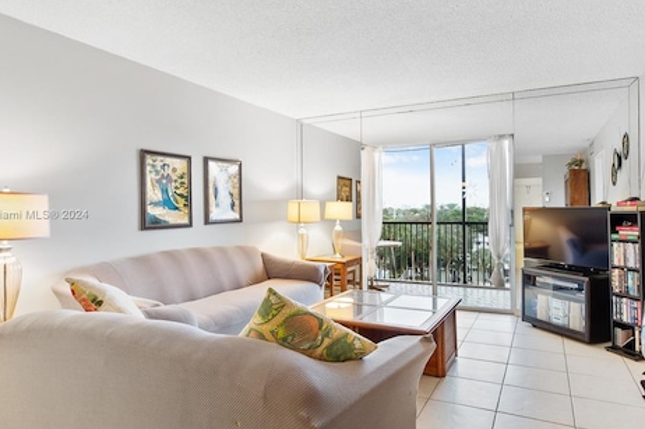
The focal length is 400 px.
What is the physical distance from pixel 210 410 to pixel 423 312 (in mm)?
2171

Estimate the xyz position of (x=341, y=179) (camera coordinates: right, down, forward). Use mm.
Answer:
(311, -531, 6161)

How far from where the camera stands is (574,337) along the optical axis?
3486 mm

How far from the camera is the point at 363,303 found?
3.30 m

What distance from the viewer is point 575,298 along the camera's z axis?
3.52 meters

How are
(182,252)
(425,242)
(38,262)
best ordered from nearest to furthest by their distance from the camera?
1. (38,262)
2. (182,252)
3. (425,242)

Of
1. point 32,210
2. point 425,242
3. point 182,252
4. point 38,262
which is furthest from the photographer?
point 425,242

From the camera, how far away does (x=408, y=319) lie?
280 centimetres

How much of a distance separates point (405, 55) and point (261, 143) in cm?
222

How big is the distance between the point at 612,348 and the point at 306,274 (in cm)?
280

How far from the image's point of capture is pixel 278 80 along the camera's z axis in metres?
3.85

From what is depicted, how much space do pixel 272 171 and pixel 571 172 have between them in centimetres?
454

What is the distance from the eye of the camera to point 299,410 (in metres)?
1.00

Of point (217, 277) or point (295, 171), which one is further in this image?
point (295, 171)

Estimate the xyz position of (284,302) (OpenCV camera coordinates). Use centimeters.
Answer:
(-12, 28, 132)

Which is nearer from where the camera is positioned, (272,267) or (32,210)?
(32,210)

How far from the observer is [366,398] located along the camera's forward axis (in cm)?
123

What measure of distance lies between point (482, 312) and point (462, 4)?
11.1 ft

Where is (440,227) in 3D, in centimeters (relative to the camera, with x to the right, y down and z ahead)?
(153, 16, 508)

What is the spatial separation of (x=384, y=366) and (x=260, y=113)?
400cm

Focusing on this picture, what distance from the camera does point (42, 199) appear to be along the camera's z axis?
249cm

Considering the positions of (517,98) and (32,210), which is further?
(517,98)

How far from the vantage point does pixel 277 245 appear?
5.05 meters
